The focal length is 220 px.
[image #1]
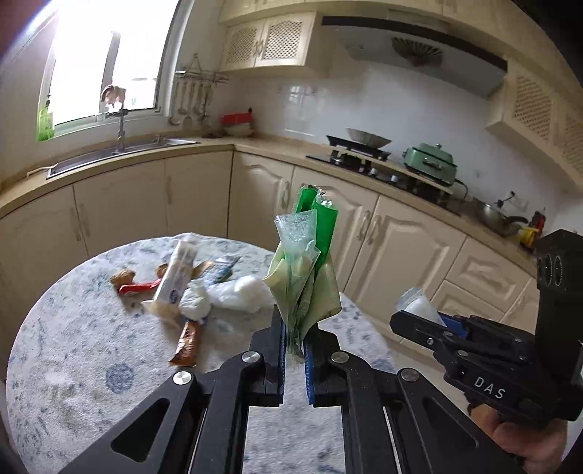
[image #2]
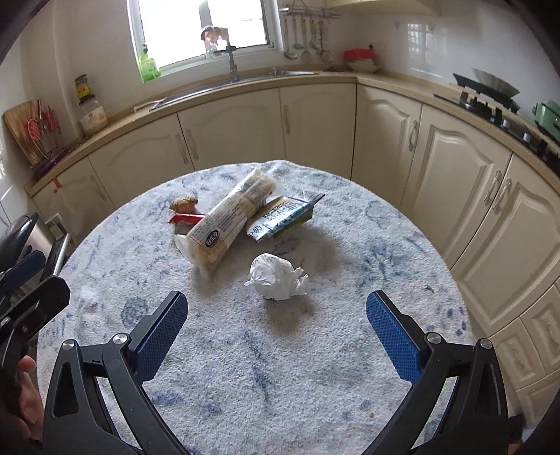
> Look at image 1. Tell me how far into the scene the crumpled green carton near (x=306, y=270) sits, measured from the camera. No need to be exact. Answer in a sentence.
It's 86 mm away.
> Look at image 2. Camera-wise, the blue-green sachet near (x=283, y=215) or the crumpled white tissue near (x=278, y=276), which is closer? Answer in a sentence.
The crumpled white tissue is closer.
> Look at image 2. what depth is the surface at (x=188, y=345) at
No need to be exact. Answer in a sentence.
It's about 147 mm away.
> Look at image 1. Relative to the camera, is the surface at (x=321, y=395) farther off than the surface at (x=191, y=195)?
Nope
